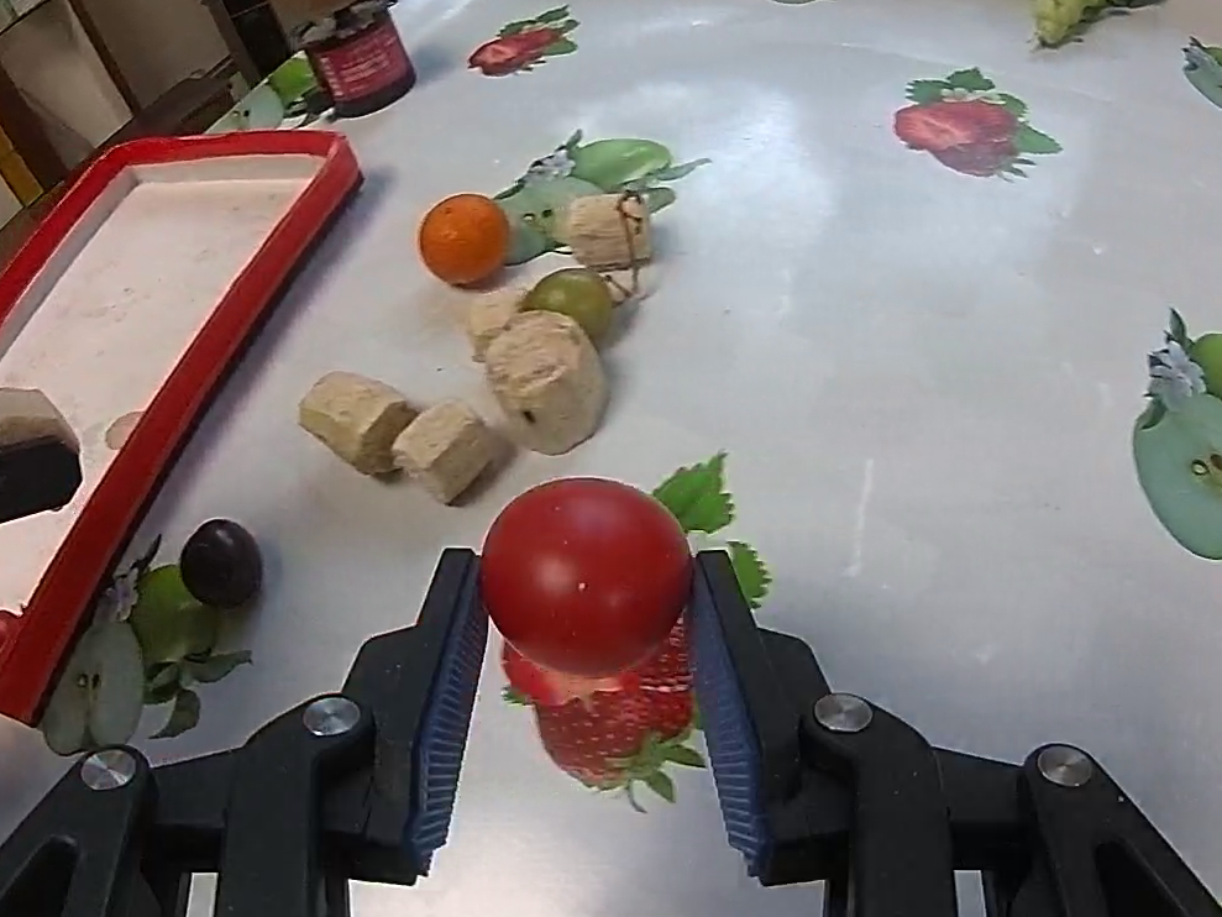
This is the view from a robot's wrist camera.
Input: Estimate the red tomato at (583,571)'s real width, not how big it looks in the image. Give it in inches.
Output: 1.3
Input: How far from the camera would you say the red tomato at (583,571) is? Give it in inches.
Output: 4.2
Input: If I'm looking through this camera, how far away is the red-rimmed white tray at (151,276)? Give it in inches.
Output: 13.9
